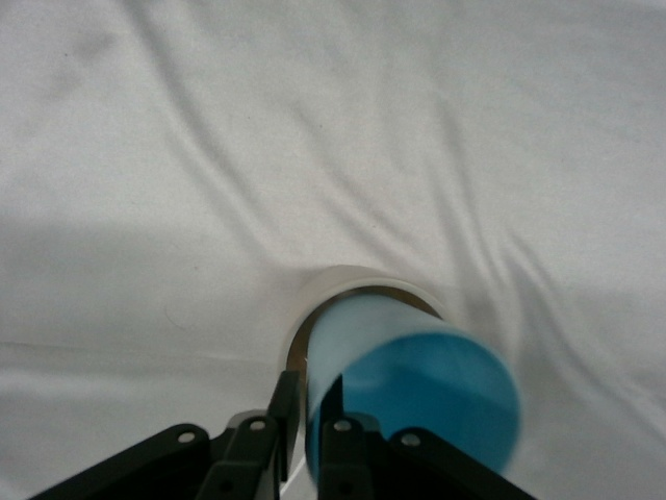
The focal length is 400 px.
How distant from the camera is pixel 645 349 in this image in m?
0.30

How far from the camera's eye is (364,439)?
0.11 meters

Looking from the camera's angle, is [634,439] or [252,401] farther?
[634,439]

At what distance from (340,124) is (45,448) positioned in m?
0.29

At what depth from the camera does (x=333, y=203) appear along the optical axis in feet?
0.89

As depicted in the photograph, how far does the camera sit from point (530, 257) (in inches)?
11.28

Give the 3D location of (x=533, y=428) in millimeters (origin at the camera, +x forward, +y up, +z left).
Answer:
(298, -130, -147)

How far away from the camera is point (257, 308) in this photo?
27.1cm

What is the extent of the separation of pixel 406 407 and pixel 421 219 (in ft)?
0.43

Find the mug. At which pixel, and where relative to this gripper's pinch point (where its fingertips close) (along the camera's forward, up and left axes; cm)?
(441, 388), offset (2.0, 0.1, -5.9)

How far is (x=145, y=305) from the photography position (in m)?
0.26

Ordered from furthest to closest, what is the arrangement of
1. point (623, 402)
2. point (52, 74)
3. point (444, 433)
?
1. point (623, 402)
2. point (52, 74)
3. point (444, 433)

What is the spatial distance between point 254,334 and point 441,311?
0.13 meters

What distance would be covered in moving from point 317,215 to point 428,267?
8.4 cm

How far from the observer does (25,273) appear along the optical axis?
255mm

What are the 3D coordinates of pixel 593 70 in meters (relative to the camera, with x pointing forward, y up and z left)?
(0.279, 0.129, -0.180)

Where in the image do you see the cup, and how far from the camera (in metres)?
[415,384], 0.195 metres

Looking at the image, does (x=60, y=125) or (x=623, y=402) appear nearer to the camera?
(x=60, y=125)

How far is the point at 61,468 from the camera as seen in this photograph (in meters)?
0.27
